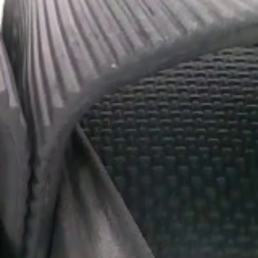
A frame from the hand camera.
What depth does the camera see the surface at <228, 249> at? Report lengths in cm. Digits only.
13.8
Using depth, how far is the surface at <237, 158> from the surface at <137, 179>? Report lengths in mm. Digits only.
28
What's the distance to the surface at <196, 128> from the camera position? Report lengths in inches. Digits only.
6.0
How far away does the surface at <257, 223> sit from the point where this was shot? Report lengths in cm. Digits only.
14.4
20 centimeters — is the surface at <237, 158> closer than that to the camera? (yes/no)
yes
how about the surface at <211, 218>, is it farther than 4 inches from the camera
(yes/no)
yes
